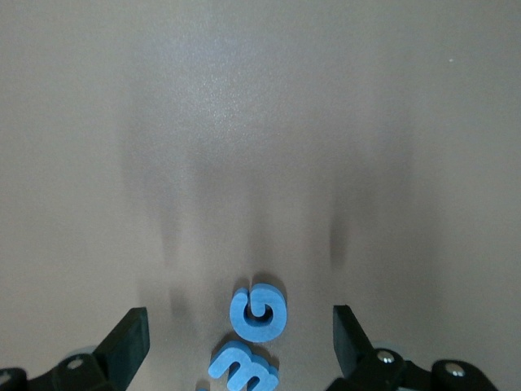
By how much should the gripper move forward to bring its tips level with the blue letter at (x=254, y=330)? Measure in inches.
Around 0.3 in forward.

